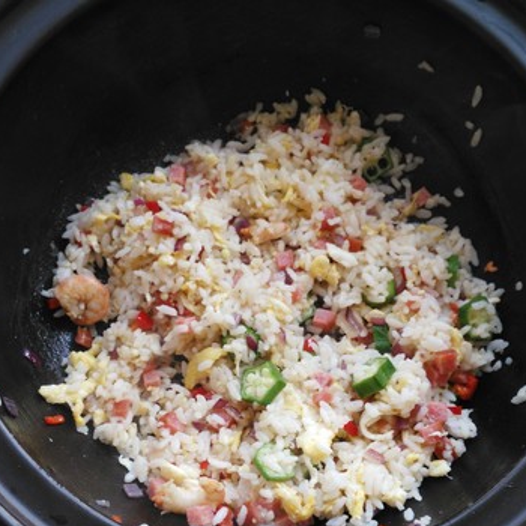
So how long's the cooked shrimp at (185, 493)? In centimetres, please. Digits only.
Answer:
2.8
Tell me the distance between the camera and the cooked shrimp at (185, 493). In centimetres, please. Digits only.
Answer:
53.7
